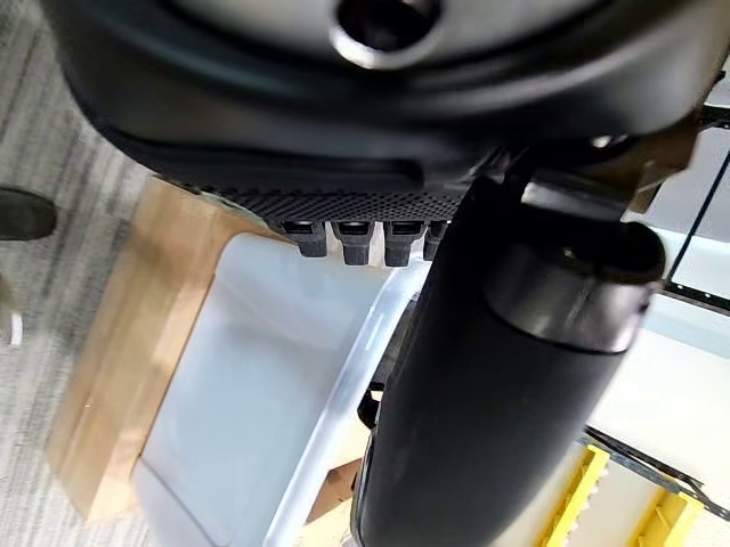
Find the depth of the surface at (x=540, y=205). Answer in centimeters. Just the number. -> 5.5
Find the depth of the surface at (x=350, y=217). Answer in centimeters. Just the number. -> 8.8
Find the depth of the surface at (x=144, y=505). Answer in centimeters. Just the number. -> 50.4
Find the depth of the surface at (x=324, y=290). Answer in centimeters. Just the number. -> 38.3
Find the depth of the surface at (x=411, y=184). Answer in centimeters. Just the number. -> 6.5
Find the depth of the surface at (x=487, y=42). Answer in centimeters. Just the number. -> 4.2
